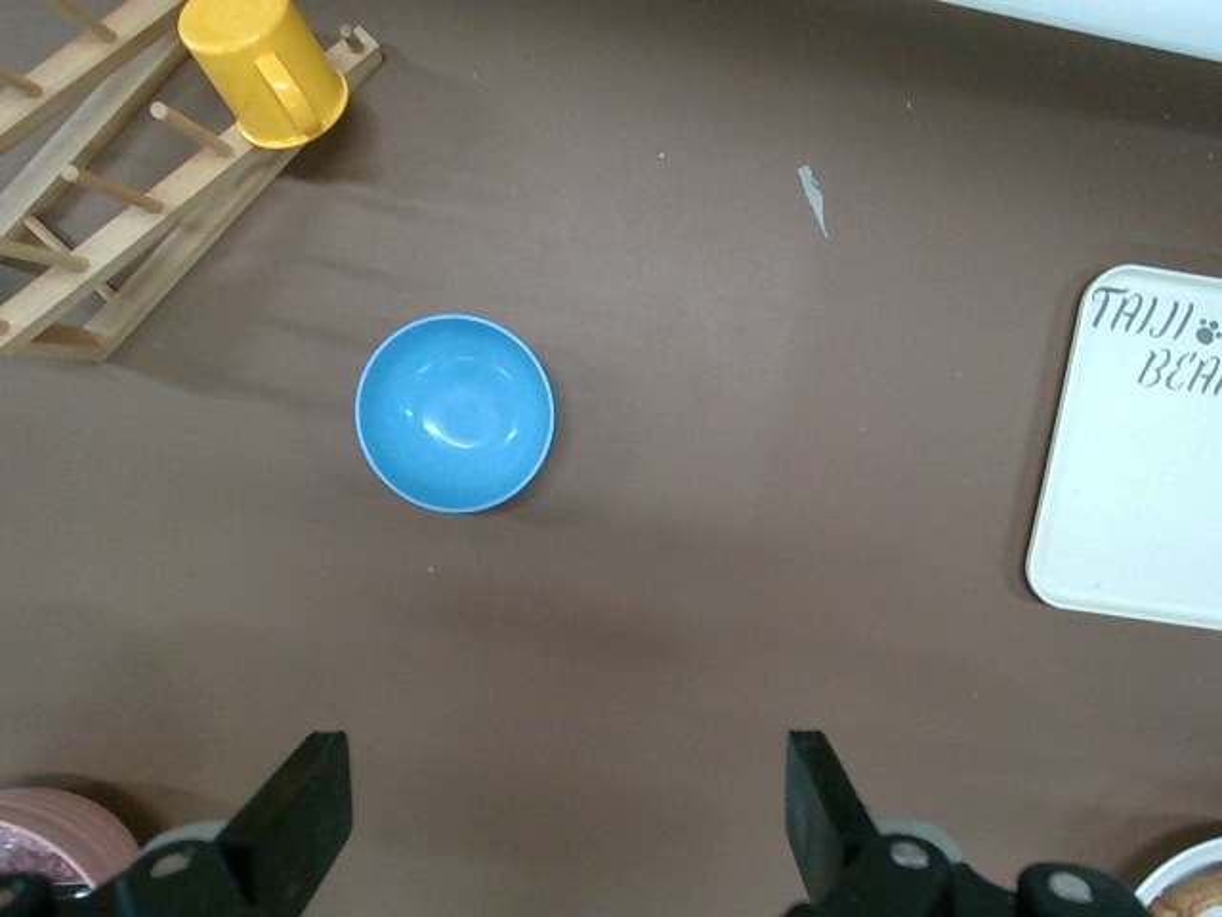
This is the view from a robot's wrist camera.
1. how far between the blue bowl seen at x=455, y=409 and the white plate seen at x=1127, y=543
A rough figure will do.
53 centimetres.
